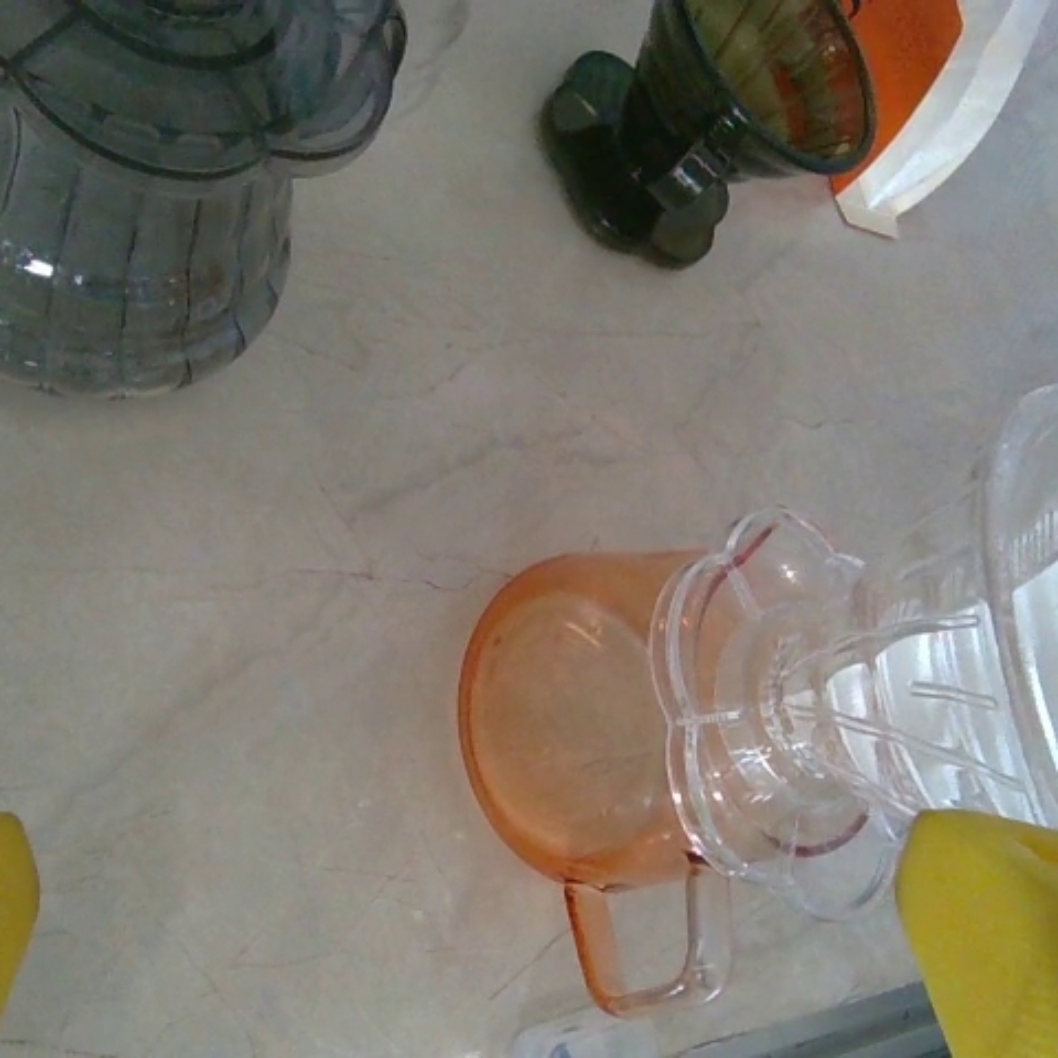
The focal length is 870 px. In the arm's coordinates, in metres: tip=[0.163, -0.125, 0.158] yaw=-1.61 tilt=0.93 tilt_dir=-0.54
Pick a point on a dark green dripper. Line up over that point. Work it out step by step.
Dark green dripper: at (664, 131)
Spot straight below the gripper: (144, 841)
Gap right in the image ≈ 0.142 m
Gap up in the image ≈ 0.237 m
Image right, in the arm's axes = (cos(yaw), sin(yaw)) = (cos(-1.61), sin(-1.61)) = (-0.039, -0.999)
Image up, in the arm's axes = (-sin(yaw), cos(yaw)) = (0.999, -0.039)
Move = gap right * image right + gap up * image up = 0.142 * (-0.039, -0.999) + 0.237 * (0.999, -0.039) = (0.231, -0.151) m
Target = tip + move = (0.163, -0.125) + (0.231, -0.151) = (0.394, -0.276) m
Distance to move = sqrt(0.231^2 + (-0.151)^2) = 0.276 m
Lined up before the move (within 0.02 m)? 0.276 >= 0.02, so no
